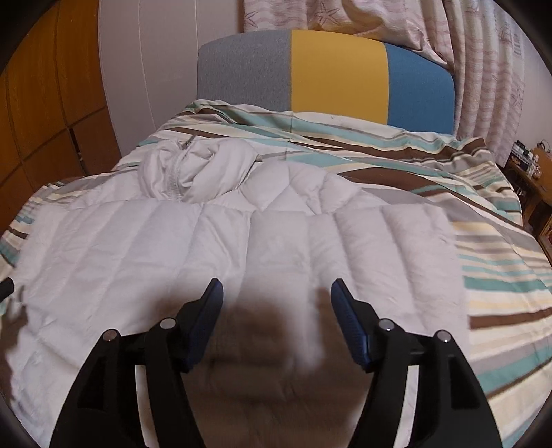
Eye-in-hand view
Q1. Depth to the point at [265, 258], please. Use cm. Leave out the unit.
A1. 15.6

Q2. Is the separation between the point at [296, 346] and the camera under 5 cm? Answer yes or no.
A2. No.

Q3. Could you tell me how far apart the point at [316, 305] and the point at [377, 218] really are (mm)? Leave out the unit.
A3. 102

